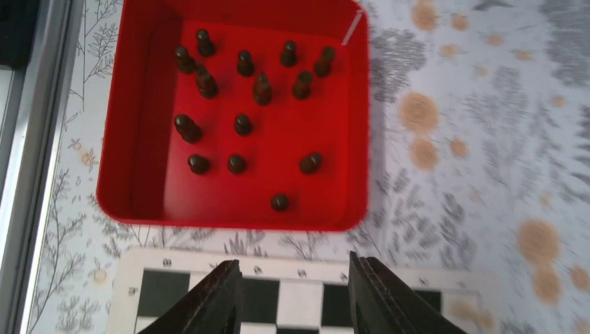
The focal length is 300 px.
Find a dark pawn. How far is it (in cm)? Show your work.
Pixel: (322, 67)
Opposite edges: (320, 76), (329, 46)
Size in pixels = sqrt((329 - 320)^2 + (76 - 46)^2) = 31 px
Physical size ≈ 2.9 cm
Distance from the camera = focal length * physical size / size in pixels = 300 * 2.9 / 31 = 28.1 cm
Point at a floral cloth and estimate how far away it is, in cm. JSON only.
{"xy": [480, 208], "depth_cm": 28.7}
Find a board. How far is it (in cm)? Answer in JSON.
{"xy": [296, 290], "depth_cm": 25.3}
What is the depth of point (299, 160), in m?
0.267
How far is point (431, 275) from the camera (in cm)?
27.0
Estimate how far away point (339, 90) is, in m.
0.282
